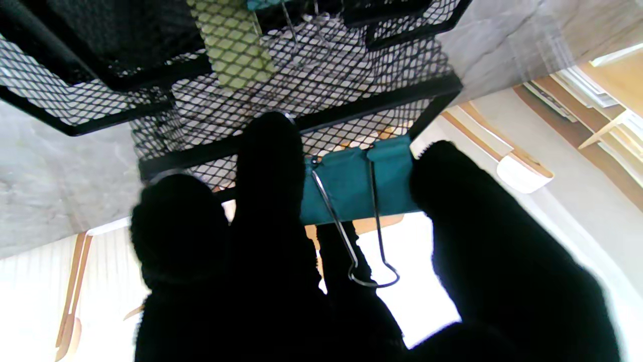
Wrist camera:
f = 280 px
far object the spot at (39, 247) vs the teal binder clip seen at (354, 181) = the spot at (39, 247)
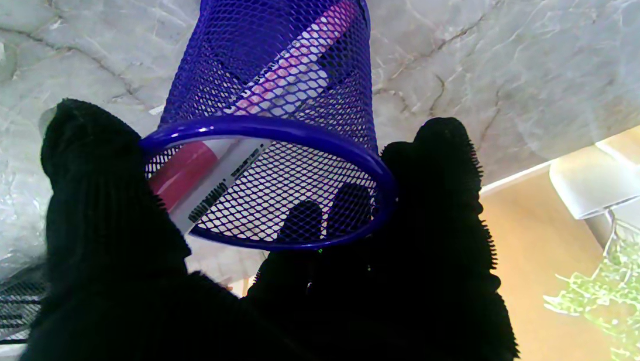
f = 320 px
far object the spot at (550, 285) vs the spot at (396, 14) = the spot at (550, 285)
